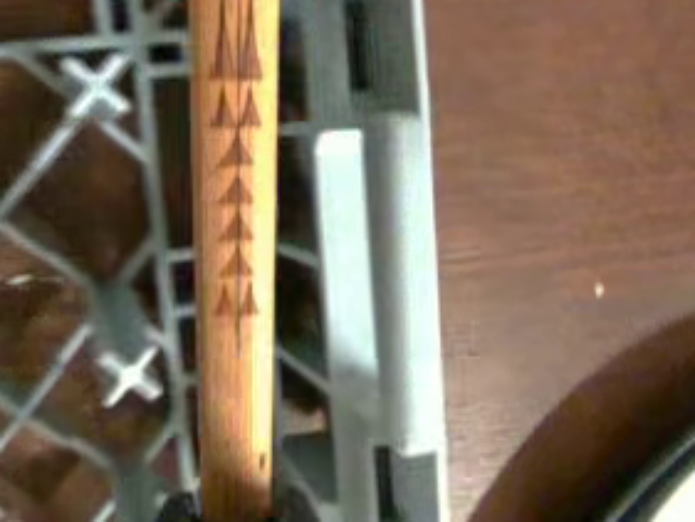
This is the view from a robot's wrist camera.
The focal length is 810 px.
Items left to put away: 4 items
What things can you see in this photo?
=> A wooden stick with dark triangle markings, a grey plastic lattice rack or basket, a brown wood-grain surface, and part of a dark, round-edged object.
Tell me if pixel [320, 157] is farther away than the point located at [231, 152].
=> Yes
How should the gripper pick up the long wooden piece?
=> Close gently across its narrow width and lift it straight up so it doesn't catch on the plastic lattice.
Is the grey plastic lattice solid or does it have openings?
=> It has openings
How far from the camera would you say pixel [676, 508] is in m? Number only.
=> 0.309
Assess if pixel [253, 33] is at a larger distance from the camera than pixel [550, 196].
=> No
How far apart are the point located at [231, 152] and pixel [11, 263] in real space, point to point in m? Number only.
=> 0.169
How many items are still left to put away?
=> 4 items
